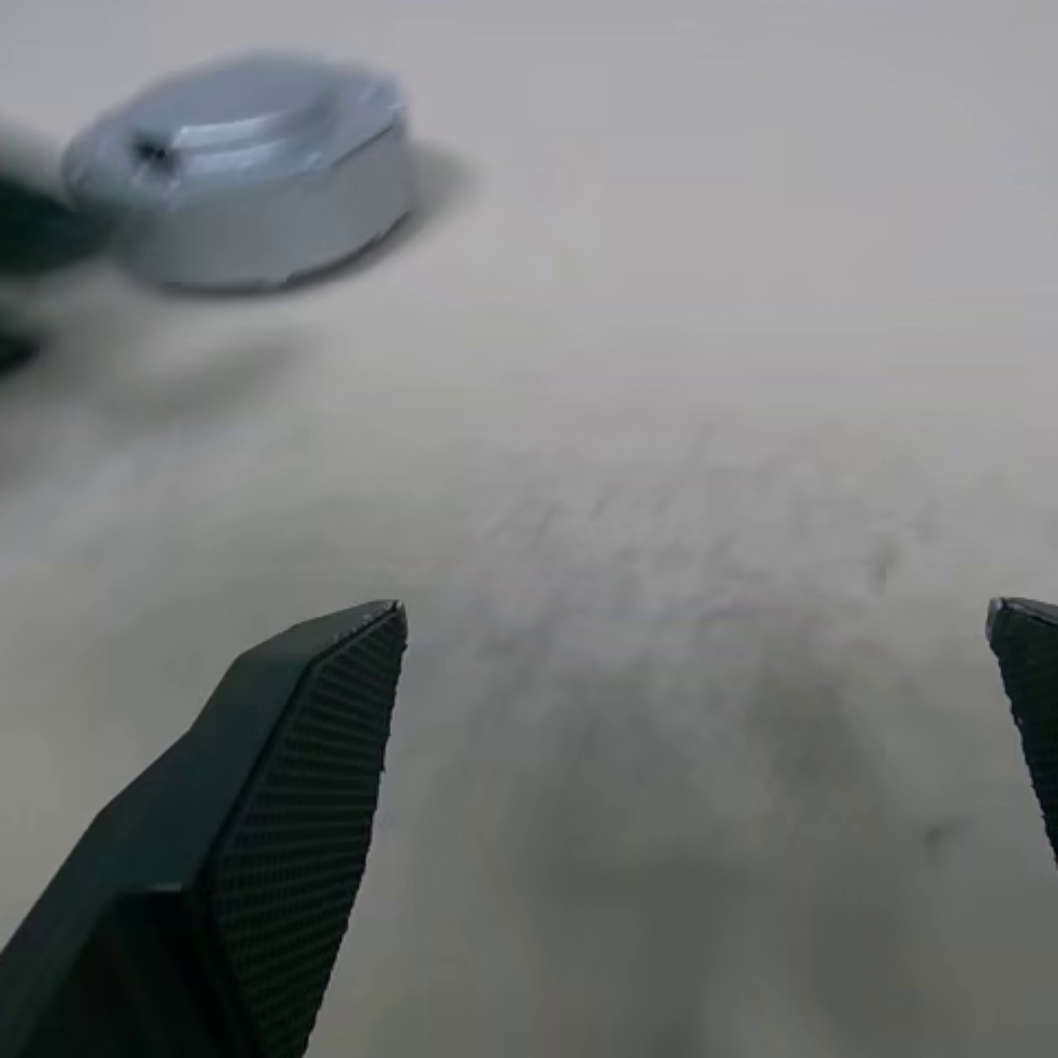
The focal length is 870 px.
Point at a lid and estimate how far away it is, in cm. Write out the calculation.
Location: (254, 120)
Endpoints: (65, 167), (395, 87)
Span in pixels = √((395 - 65)² + (167 - 87)²) = 340 px
Actual span ≈ 9.0 cm
Depth = focal length × actual span / span in pixels = 870 × 9.0 / 340 = 23.0 cm
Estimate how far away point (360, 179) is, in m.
0.235
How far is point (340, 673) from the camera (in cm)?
8.1
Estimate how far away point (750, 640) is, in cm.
14.3
